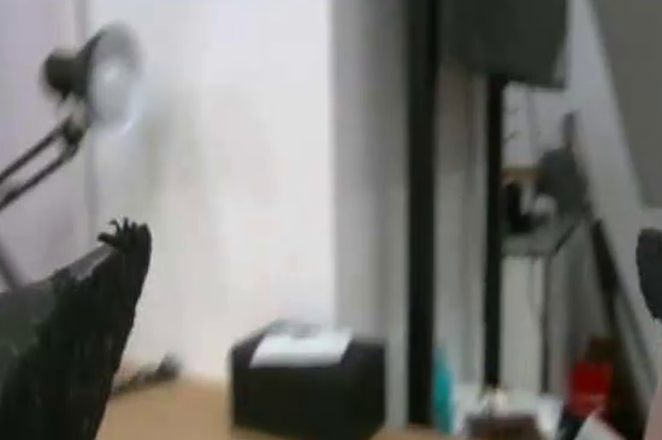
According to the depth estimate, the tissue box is 30.8 in from the camera.
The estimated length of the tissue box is 8.8 in.
